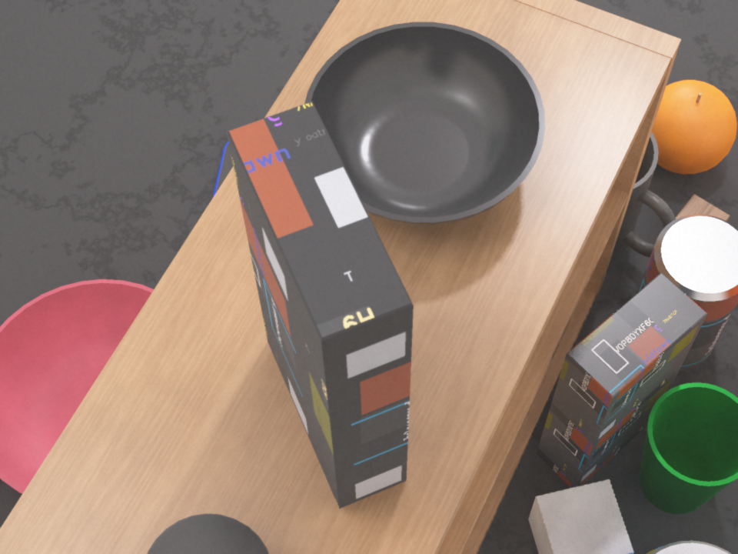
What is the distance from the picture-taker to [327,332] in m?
0.426

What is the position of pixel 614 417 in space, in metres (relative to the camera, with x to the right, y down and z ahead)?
(0.153, 0.087, 0.796)

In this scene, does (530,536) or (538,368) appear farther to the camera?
(530,536)

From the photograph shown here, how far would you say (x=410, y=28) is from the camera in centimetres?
67.2

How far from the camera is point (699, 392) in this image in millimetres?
840

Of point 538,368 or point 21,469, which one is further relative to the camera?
point 21,469

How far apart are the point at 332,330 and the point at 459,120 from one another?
0.921ft

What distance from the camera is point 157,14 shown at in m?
1.101

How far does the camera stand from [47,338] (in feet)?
3.070

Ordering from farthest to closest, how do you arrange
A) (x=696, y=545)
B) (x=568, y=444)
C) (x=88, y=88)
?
(x=88, y=88), (x=568, y=444), (x=696, y=545)

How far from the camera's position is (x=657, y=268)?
84.5 centimetres

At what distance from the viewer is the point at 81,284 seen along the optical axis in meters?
0.928

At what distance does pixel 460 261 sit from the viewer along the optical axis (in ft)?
2.118

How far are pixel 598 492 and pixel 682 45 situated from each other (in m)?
0.426

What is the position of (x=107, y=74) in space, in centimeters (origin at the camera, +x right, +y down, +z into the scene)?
(-21.9, -17.0, 107.1)

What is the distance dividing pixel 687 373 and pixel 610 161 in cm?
31.5

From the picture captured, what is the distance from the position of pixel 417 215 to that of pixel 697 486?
0.964ft
